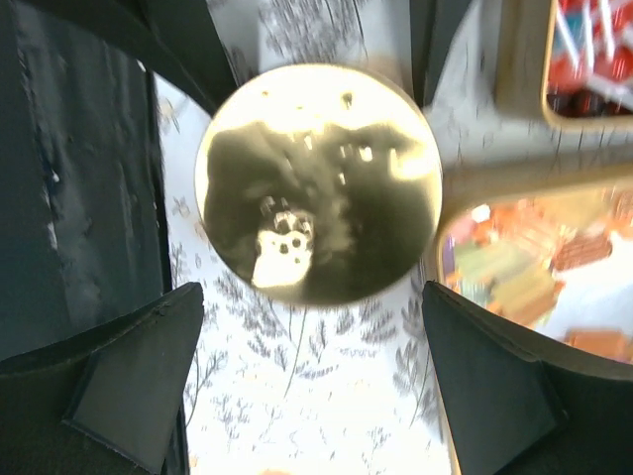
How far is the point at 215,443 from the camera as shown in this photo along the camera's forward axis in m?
0.264

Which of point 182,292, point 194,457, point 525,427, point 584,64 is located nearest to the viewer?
point 525,427

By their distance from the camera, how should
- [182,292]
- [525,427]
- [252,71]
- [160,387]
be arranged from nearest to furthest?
[525,427], [160,387], [182,292], [252,71]

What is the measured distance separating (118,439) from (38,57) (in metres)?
0.196

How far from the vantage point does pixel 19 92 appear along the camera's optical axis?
199 mm

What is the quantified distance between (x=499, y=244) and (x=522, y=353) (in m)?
0.114

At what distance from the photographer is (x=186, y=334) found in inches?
5.09

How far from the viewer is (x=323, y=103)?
11.7cm

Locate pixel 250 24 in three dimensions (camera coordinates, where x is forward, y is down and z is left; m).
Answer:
(0.176, -0.097, 0.030)

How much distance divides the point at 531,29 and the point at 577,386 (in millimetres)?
124

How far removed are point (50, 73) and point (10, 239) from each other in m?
0.101

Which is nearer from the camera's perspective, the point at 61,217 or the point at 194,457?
the point at 61,217

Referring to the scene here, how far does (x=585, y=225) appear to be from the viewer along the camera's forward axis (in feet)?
0.578

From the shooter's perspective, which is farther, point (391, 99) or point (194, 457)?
point (194, 457)

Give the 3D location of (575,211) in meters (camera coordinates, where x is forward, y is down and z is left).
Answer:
(0.173, -0.012, -0.116)

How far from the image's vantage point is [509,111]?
6.38 inches

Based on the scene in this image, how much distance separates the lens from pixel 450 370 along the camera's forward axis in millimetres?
118

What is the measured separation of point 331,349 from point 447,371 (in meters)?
0.114

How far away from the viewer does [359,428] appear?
0.247 m

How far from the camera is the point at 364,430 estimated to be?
0.811 feet

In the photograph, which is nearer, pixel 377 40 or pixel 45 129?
pixel 377 40

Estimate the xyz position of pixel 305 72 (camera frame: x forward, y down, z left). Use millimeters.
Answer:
(115, -48, 3)

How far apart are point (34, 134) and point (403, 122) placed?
19.8 cm
